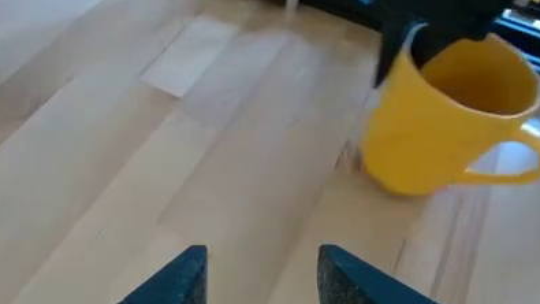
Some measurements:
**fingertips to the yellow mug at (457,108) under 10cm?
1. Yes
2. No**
2.

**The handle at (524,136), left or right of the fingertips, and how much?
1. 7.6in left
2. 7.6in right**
2.

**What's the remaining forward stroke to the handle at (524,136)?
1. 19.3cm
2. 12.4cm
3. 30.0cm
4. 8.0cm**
1.

